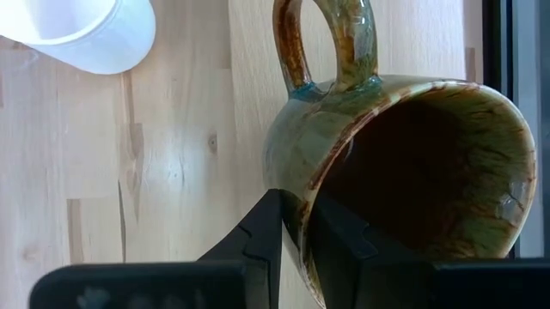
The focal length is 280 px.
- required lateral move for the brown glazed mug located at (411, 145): right
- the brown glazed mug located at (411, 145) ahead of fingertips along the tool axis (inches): 1.5
